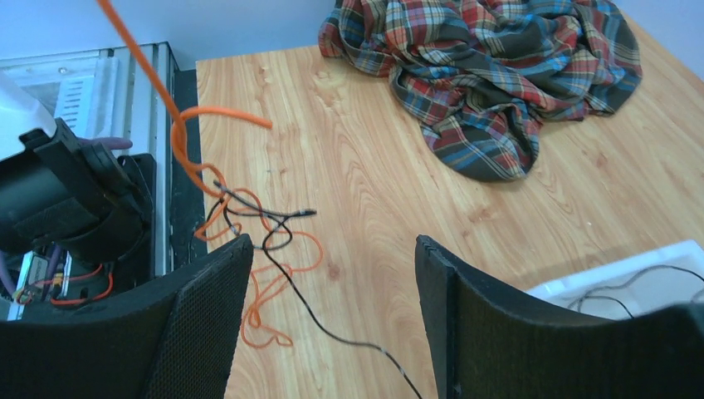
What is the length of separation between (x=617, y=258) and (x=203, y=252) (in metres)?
0.418

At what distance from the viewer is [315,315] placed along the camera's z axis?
32.0 cm

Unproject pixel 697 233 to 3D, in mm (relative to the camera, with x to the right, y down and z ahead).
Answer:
(375, 39, 380)

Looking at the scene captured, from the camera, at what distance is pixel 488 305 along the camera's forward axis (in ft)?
0.250

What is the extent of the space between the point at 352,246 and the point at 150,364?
28.8cm

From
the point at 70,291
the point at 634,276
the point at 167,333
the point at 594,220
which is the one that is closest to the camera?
the point at 167,333

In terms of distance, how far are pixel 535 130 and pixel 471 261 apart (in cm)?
17.7

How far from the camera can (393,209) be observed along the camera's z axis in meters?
0.381

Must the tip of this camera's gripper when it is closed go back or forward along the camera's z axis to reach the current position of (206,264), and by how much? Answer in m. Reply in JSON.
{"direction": "back", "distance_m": 0.042}

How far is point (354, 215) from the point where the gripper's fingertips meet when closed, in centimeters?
22.6

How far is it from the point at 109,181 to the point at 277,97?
0.832 ft

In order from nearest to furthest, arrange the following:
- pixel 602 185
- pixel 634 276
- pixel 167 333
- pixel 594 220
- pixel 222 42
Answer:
pixel 167 333, pixel 634 276, pixel 594 220, pixel 602 185, pixel 222 42

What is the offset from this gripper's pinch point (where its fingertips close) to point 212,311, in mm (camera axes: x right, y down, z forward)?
(-34, 14, -44)

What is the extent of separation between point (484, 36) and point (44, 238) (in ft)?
1.549

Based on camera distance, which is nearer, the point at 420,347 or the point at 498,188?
the point at 420,347

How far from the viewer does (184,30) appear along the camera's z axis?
1.642ft

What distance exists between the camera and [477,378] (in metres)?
0.080

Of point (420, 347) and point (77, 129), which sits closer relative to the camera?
point (420, 347)

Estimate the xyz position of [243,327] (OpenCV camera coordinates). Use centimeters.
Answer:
(-9.2, 11.4, 31.2)

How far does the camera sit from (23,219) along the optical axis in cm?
22.0

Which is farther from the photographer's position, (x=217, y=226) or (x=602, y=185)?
(x=602, y=185)

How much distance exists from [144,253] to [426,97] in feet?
1.138

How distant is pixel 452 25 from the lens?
1.396 feet

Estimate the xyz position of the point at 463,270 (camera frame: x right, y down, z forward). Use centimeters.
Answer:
(3.3, 2.1, 10.2)

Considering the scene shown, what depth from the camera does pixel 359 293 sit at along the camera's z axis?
0.332 meters

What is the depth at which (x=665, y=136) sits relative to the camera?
453 mm

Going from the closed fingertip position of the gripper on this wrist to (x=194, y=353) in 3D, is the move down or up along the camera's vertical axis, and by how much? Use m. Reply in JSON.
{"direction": "down", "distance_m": 0.021}
